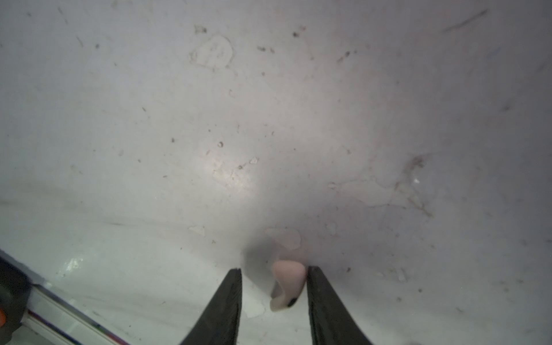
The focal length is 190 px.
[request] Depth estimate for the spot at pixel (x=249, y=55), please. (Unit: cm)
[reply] 7.9 cm.
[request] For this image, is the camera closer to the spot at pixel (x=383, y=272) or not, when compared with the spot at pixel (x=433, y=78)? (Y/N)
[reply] N.
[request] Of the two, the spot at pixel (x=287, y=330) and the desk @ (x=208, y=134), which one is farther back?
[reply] The spot at pixel (x=287, y=330).
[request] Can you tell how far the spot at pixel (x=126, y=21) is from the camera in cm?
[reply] 8.2 cm.
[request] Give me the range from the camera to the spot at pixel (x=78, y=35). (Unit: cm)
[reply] 8.6 cm.
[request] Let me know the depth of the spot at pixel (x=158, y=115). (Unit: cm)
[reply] 9.0 cm.
